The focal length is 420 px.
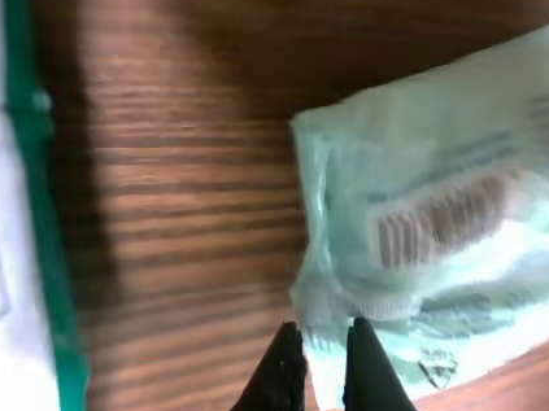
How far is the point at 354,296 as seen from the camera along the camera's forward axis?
0.302 ft

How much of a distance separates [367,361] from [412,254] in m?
0.03

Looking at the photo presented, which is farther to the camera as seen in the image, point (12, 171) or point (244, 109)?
point (244, 109)

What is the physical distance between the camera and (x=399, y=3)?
75mm

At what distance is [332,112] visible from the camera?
8.2cm

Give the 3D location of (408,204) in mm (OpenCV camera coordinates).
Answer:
(29, 0, 88)

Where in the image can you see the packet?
(521,156)

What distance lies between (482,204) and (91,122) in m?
0.08

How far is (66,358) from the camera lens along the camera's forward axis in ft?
0.27

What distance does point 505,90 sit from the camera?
0.09 m

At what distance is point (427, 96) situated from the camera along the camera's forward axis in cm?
8.2

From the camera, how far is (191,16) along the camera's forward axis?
0.219 ft

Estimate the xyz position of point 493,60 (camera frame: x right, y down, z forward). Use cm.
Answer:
(4.8, -3.2, 8.7)

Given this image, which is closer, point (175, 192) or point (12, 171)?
point (12, 171)

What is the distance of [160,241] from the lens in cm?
8.8

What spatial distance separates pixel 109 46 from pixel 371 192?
5.4cm

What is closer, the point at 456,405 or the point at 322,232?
the point at 322,232

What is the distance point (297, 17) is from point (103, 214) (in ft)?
0.16
